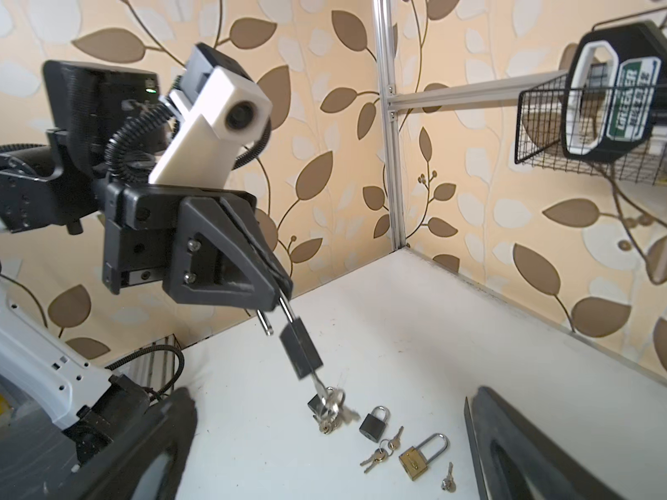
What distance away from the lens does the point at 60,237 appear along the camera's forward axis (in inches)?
22.74

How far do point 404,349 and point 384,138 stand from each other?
577mm

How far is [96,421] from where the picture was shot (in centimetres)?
37.9

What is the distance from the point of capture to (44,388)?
0.35m

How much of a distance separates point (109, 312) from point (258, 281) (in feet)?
2.31

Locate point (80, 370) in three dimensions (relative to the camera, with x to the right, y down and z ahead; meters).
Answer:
(-0.344, 0.152, 0.386)

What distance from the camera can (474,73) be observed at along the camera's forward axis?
569mm

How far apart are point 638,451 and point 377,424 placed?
1.097 ft

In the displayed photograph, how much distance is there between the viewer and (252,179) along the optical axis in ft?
2.33

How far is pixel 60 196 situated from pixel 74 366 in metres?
0.28

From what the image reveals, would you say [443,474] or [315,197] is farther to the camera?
[315,197]

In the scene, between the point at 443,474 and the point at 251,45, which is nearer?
the point at 443,474

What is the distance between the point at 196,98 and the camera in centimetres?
16.2

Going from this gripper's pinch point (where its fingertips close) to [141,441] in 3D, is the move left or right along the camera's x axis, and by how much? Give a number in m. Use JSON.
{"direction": "left", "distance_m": 0.050}

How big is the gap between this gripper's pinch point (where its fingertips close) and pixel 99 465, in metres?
0.06

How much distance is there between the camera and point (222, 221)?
0.17 metres

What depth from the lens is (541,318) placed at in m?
0.58

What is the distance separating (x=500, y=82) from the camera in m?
0.51

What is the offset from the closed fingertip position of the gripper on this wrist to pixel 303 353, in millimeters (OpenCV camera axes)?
(-15, 4, 57)

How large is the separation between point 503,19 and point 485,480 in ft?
2.17

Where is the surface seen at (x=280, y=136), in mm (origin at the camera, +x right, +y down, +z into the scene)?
(-133, -272, 710)

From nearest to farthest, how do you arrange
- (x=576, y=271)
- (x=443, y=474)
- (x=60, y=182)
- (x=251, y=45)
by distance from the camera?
(x=60, y=182) → (x=443, y=474) → (x=576, y=271) → (x=251, y=45)

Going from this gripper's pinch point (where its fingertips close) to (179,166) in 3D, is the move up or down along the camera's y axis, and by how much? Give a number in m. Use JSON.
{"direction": "up", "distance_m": 0.097}

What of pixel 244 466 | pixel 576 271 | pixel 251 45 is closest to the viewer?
pixel 244 466

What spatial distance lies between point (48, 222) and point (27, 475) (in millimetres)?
539

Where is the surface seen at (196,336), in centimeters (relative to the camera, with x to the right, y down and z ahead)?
(-37.4, 22.0, 77.5)

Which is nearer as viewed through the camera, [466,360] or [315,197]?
[466,360]
